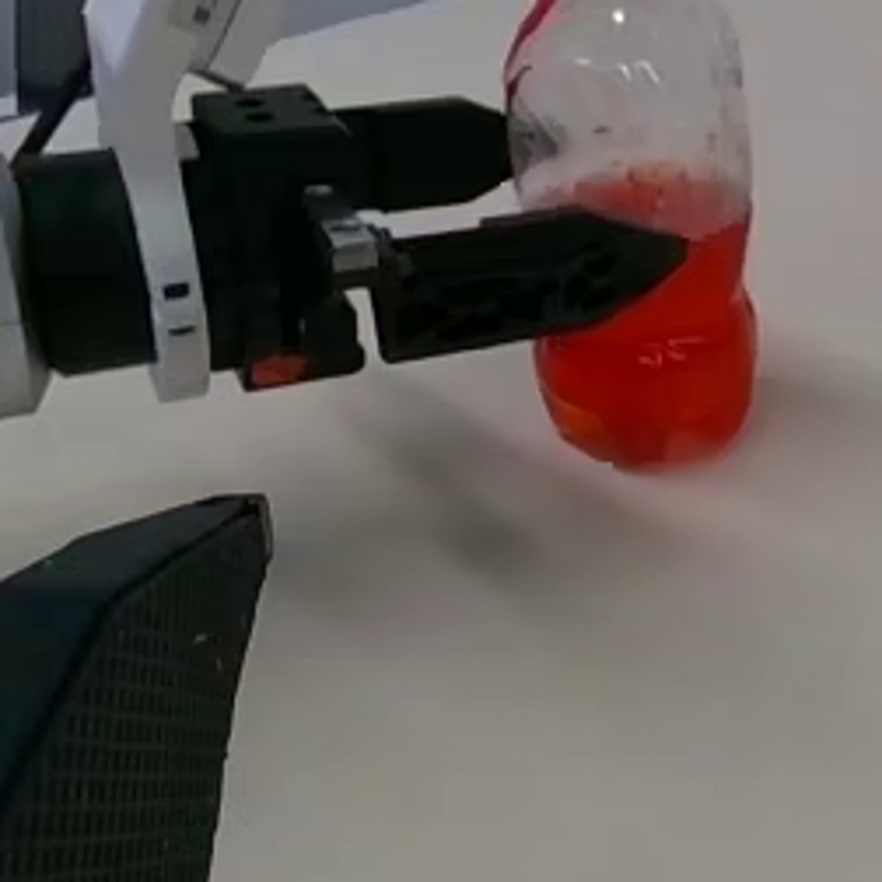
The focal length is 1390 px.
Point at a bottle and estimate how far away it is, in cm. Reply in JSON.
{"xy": [624, 75], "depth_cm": 31.3}
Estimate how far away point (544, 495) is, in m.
0.367
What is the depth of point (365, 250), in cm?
28.4
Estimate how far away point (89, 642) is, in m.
0.071
